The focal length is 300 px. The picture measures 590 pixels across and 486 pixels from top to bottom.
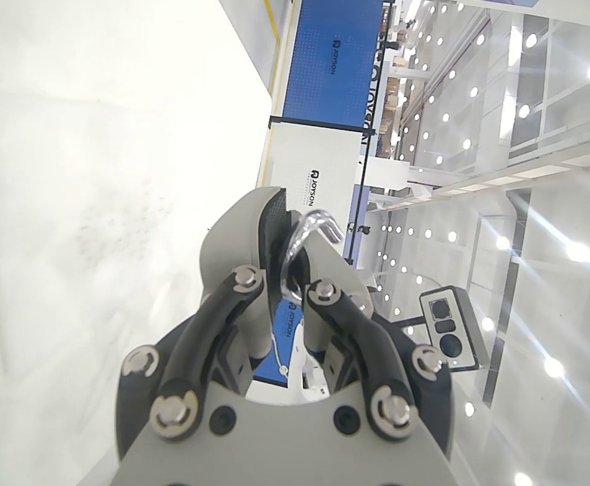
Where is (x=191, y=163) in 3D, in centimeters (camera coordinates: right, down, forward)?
(-14.2, -10.9, 39.7)

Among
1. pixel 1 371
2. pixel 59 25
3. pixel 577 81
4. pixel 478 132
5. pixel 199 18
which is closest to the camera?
pixel 59 25

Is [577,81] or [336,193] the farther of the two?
[577,81]

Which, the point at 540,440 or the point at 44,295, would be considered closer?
the point at 44,295

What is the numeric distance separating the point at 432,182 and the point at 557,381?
4.684 meters

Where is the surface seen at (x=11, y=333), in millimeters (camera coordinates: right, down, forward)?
(-202, 65, 203)

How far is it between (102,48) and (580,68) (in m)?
7.286

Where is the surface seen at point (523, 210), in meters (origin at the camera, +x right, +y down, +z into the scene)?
(4.761, -0.662, 6.012)

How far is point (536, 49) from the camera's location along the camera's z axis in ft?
17.120

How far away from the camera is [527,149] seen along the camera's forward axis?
5.618 m

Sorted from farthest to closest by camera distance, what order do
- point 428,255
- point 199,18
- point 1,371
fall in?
point 428,255, point 199,18, point 1,371

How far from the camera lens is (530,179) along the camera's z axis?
5863 mm

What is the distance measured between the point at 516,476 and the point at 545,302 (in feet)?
11.086

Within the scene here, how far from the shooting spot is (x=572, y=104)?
4.779 metres

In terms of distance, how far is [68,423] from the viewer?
0.952 feet

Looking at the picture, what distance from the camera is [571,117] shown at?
188.96 inches

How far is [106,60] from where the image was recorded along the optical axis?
0.216 meters

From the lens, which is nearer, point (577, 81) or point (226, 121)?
point (226, 121)

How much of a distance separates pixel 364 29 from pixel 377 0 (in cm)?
36.3

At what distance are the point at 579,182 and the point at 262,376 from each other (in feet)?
21.016

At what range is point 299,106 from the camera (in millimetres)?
3277

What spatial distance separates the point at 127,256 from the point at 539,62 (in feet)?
25.549

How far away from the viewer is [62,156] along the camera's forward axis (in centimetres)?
20.4
